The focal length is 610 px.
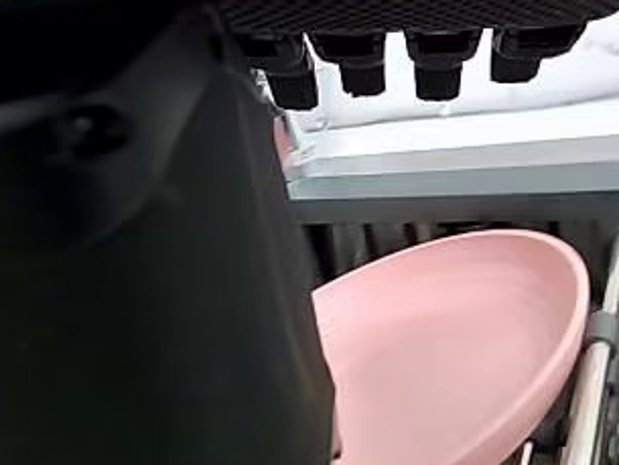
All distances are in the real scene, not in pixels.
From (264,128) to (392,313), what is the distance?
235 mm

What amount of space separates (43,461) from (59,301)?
16 millimetres

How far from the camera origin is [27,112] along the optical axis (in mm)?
49

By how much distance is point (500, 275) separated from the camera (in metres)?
0.26

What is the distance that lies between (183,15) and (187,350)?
3.1 centimetres

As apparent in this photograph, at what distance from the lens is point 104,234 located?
0.05 metres

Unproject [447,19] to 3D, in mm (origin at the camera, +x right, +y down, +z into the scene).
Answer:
(18, -28, 77)

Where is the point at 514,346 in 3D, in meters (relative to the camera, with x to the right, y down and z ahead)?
(0.078, 0.044, 0.227)

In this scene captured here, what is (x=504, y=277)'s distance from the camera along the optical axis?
259 mm

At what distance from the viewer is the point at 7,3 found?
5.4 cm

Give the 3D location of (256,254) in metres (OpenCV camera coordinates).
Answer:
(-0.005, 0.002, 0.062)

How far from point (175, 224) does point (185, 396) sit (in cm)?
1.7

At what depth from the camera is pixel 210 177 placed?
5.8cm

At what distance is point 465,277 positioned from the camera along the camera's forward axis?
0.909ft

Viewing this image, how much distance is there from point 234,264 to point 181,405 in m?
0.01

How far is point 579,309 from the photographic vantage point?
19.7 cm

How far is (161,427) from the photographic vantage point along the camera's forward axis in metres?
0.06
